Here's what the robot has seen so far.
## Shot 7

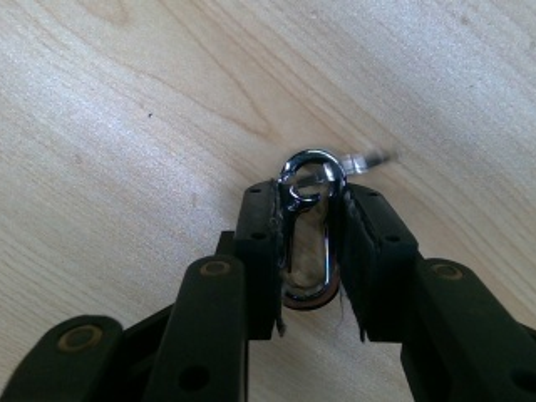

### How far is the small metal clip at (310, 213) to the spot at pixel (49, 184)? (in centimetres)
Approximately 7.6 cm.

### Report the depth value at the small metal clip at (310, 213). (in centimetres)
I'd estimate 9.3 cm.

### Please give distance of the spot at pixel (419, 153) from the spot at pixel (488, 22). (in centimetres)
I'd say 3.8 cm.

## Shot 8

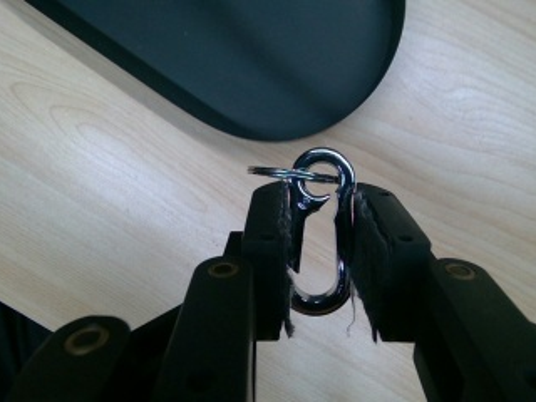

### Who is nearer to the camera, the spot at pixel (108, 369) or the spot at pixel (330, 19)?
I'd say the spot at pixel (108, 369).

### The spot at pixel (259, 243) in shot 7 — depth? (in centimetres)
Its depth is about 7.1 cm.

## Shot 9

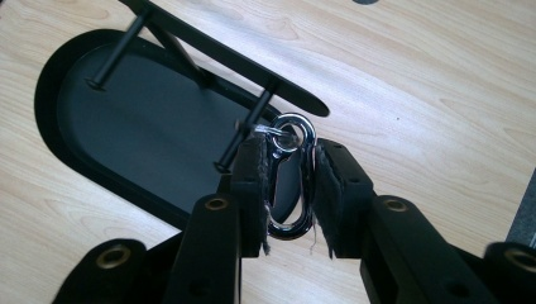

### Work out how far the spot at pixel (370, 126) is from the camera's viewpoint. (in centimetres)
Around 30.3 cm.

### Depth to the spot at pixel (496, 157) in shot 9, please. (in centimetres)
That's 29.9 cm.

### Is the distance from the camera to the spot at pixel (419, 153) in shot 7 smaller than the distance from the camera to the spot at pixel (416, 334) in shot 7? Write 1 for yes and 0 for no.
0

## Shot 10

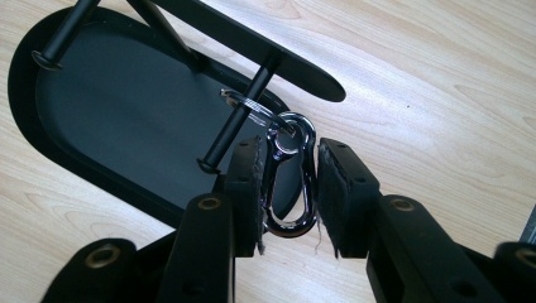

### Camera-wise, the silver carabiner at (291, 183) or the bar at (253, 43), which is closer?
The bar, it seems.

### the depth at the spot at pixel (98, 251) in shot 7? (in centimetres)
Estimated at 11.2 cm.

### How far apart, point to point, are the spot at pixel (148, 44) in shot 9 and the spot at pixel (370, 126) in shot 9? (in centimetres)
Around 26.4 cm.

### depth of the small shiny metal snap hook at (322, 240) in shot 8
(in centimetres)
About 24.4 cm.

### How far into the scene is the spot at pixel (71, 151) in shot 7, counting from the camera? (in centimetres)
Roughly 10.5 cm.

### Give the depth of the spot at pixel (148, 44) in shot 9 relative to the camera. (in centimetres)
Roughly 30.5 cm from the viewpoint.

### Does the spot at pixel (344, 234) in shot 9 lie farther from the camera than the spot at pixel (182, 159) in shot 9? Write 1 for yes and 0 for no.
0

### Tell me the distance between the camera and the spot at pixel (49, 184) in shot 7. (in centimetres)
10.7 cm.

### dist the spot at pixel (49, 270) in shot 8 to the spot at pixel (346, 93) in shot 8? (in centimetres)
Straight line: 23.7 cm.

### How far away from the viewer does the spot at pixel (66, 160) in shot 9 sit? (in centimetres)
Roughly 29.9 cm.

